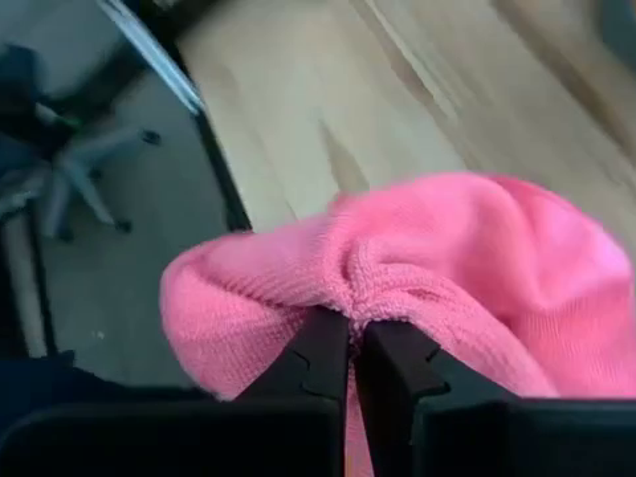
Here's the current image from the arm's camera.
From this vantage point, how far off is the pink towel at (354, 300) in m?
about 0.093 m

Say how far the pink towel at (354, 300) is from the spot at pixel (220, 69). In m, please.
about 0.536 m

Which one is deeper in the image, the spot at pixel (496, 154) or the spot at pixel (366, 35)?
the spot at pixel (366, 35)

distance from camera to the spot at pixel (372, 170) in m?
about 0.426 m

Give me the depth of the spot at pixel (274, 155). In m, please.
about 0.485 m

Depth estimate for the spot at pixel (220, 69), please. In m, please.
about 0.557 m

Tell me the distance between the camera and the spot at pixel (101, 118). In m, please.
about 0.654 m

Let me check the distance from the spot at pixel (309, 123) to the spot at pixel (366, 35). In m, please.
about 0.113 m

